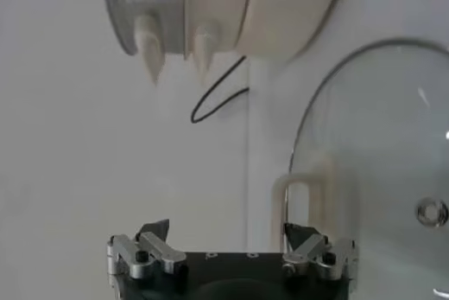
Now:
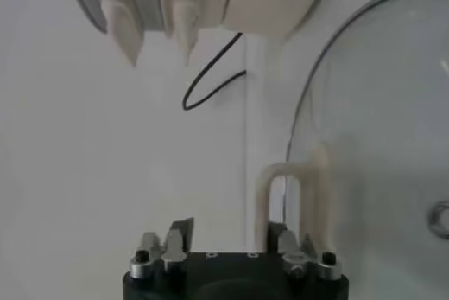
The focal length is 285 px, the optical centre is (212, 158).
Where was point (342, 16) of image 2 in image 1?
[339, 45]
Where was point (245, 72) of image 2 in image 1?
[248, 89]
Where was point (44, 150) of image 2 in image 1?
[59, 161]
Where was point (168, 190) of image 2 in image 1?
[176, 199]
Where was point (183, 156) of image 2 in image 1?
[190, 167]
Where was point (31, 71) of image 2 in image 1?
[48, 87]
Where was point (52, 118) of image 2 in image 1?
[67, 131]
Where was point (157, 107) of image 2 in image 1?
[166, 121]
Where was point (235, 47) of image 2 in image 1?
[238, 66]
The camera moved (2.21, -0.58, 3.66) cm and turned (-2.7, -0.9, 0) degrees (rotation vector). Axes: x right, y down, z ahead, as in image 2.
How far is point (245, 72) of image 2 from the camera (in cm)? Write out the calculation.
In image 1: (248, 89)
Lens distortion: small
Without the rotation = (248, 89) rotated by (2.7, 0.9, 0) degrees = (253, 74)
Parallax in x = 253 − 245 = 8 px, too small to triangulate
Depth ≈ 61.8 cm
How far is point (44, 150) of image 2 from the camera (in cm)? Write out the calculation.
In image 1: (59, 161)
Lens distortion: small
Without the rotation = (59, 161) rotated by (2.7, 0.9, 0) degrees = (65, 148)
Parallax in x = 65 − 44 = 21 px
Pixels from centre = 65 − 212 = -147 px
Depth = (focal length × move right − pixels from centre × move ahead) / parallax = (285 × 2.21 − (-147) × 3.66) / 21 = (629.85 − (-538.02)) / 21 = 1167.87 / 21 = 55.6 cm
